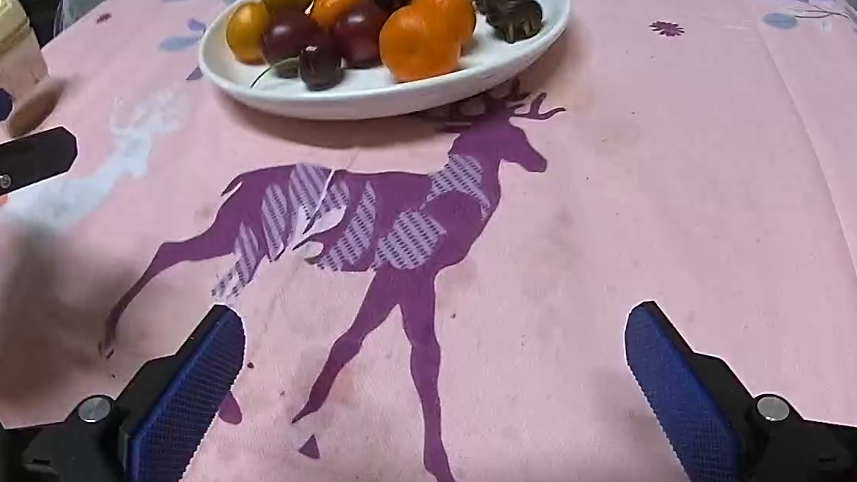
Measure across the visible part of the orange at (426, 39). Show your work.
Real size ≈ 4.2 cm
Opposite edges: (380, 50), (455, 33)
Apparent size = sqrt((455 - 380)^2 + (50 - 33)^2) = 77 px
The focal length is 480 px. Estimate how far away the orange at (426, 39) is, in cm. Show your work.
Depth = focal length * real size / apparent size = 480 * 4.2 / 77 = 26.2 cm
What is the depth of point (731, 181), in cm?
20.0
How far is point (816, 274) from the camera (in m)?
0.155
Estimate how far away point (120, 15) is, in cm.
46.5
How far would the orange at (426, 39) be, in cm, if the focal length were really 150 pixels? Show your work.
Depth = focal length * real size / apparent size = 150 * 4.2 / 77 = 8.2 cm
